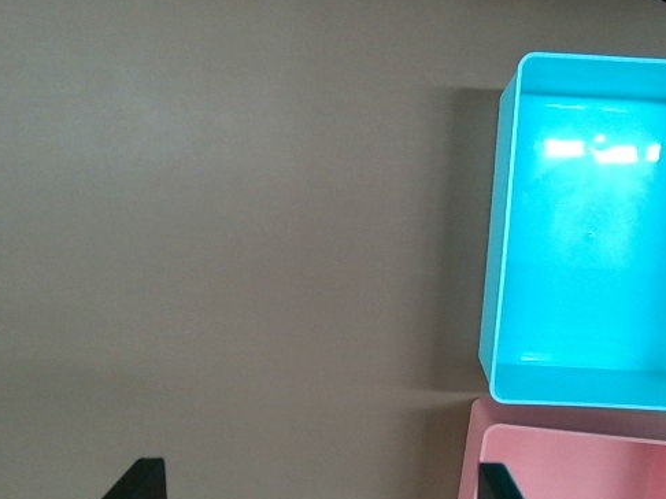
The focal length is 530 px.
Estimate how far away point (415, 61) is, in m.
0.56
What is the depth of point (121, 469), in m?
0.63
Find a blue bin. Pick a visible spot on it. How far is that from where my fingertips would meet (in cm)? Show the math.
Where the fingertips would meet: at (326, 473), depth ≈ 16.4 cm
Blue bin: at (636, 165), depth ≈ 57.1 cm
Ahead = object depth − fingertip depth = 57.1 − 16.4 = 40.7 cm
Right of the fingertips ≈ 30.9 cm
Down from the fingertips ≈ -18.5 cm
Total distance = √(ahead² + right² + down²) = √(40.7² + 30.9² + (-18.5)²) = 54.3 cm
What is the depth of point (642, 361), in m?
0.60
